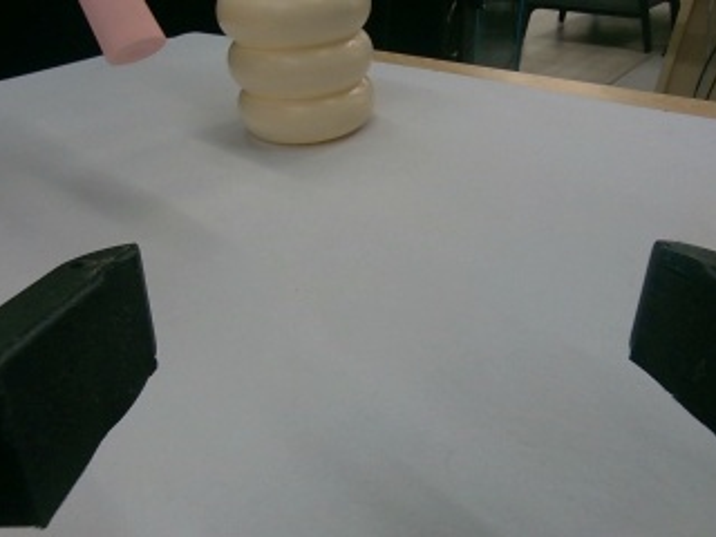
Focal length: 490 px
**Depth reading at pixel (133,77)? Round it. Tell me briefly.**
Somewhere near 0.52 m.

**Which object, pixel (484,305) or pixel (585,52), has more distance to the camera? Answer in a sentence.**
Pixel (585,52) is the farther one.

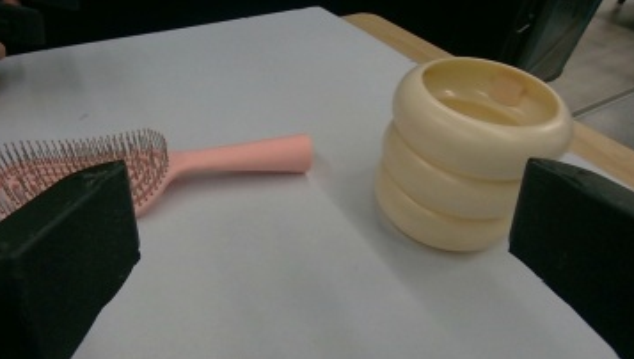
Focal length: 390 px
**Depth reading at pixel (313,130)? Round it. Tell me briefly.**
Somewhere near 0.36 m.

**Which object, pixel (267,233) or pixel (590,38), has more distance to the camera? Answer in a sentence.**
Pixel (590,38) is the farther one.

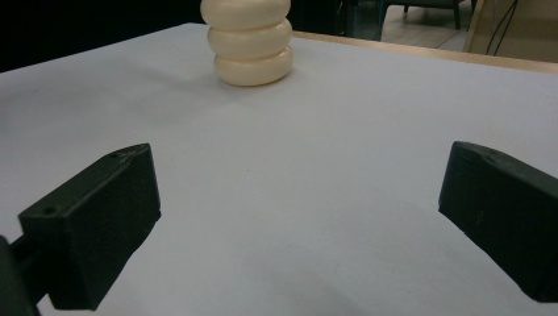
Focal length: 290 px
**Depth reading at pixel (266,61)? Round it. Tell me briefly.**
Somewhere near 0.33 m.

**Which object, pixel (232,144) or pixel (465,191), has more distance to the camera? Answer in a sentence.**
Pixel (232,144) is the farther one.

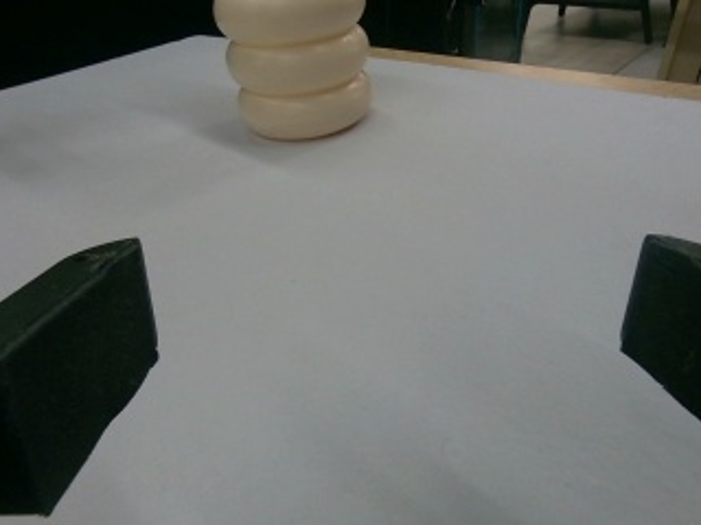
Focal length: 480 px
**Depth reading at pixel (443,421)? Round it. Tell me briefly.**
Somewhere near 0.16 m.

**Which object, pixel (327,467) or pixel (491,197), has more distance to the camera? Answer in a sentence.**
Pixel (491,197) is the farther one.

